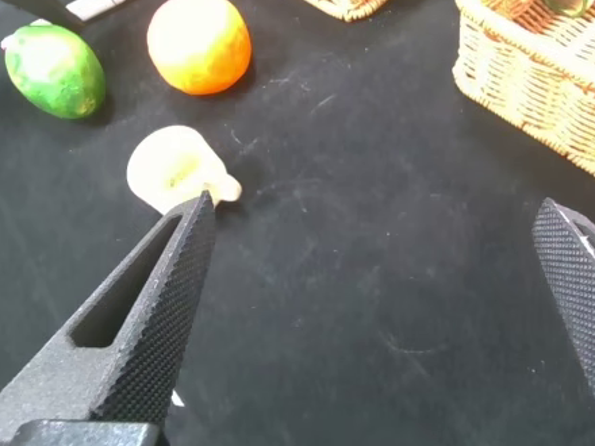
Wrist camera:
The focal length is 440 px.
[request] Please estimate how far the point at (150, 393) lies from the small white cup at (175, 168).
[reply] 21.2 centimeters or so.
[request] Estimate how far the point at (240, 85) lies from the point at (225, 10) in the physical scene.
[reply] Close to 5.4 centimeters.
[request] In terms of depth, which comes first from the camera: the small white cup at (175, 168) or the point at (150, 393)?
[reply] The point at (150, 393) is nearer.
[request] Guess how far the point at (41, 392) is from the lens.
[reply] The depth is 7.8 centimeters.
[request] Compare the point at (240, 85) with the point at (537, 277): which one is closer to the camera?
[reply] The point at (537, 277), it seems.
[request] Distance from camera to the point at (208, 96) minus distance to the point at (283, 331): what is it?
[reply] It's 9.3 centimeters deeper.
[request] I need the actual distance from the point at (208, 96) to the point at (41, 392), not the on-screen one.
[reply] It comes to 30.8 centimeters.
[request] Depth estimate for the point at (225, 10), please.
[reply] About 32.3 centimeters.
